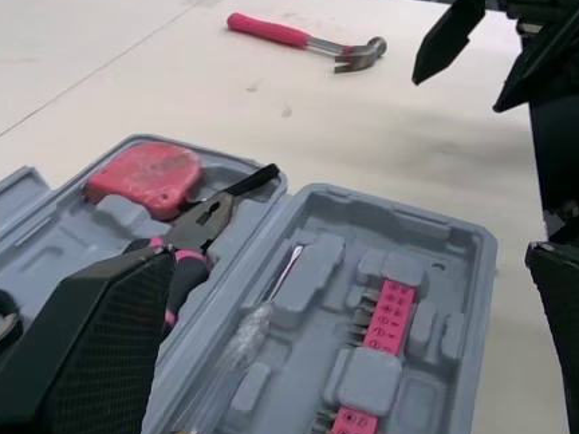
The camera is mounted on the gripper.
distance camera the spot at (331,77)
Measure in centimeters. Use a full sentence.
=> The camera sees the spot at (331,77) at a depth of 50.2 cm.
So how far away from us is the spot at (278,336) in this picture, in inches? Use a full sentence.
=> The spot at (278,336) lies at roughly 9.7 in from the camera.
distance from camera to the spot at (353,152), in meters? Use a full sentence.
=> Measured from the camera, the spot at (353,152) is 0.395 m away.
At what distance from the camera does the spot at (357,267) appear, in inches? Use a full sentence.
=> The spot at (357,267) has a depth from the camera of 11.1 in.
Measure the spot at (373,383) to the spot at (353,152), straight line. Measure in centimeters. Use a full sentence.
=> The vector from the spot at (373,383) to the spot at (353,152) has a length of 21.4 cm.
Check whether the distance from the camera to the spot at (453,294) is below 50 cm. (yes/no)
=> Yes.
